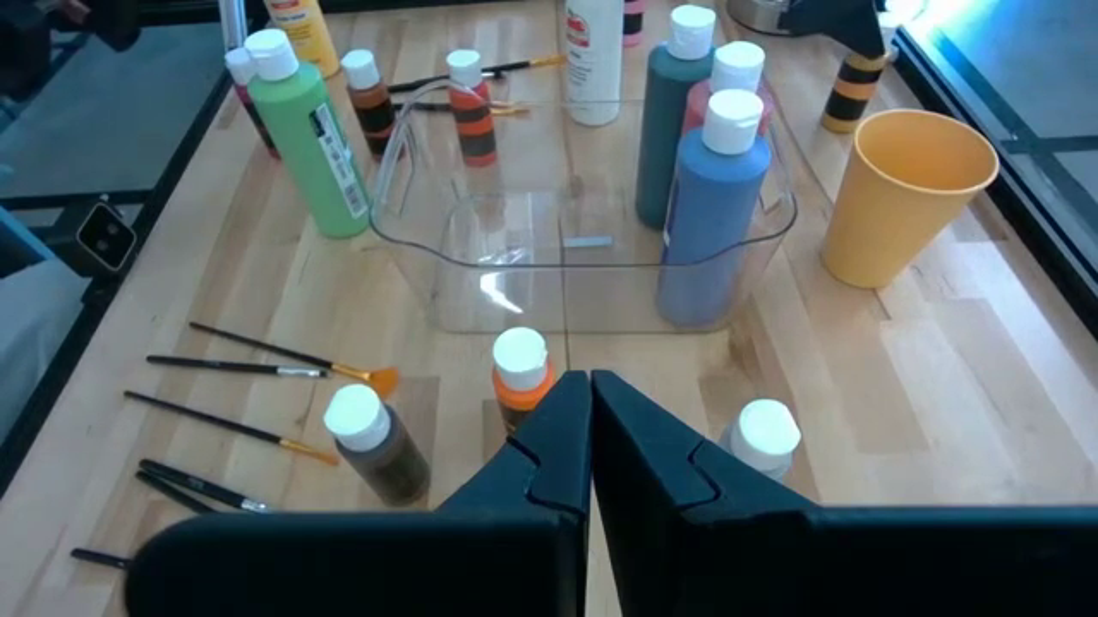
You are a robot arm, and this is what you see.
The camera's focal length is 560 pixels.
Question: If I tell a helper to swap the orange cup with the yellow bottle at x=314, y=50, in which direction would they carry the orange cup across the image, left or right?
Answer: left

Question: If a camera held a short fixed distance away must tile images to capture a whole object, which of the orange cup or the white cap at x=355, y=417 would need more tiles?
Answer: the orange cup

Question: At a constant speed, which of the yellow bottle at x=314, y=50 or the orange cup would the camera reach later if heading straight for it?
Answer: the yellow bottle

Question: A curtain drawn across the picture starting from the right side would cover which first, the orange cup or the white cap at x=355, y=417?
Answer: the orange cup

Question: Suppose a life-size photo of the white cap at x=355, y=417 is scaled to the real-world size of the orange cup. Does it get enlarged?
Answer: yes

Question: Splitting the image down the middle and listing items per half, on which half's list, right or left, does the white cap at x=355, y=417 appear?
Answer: left

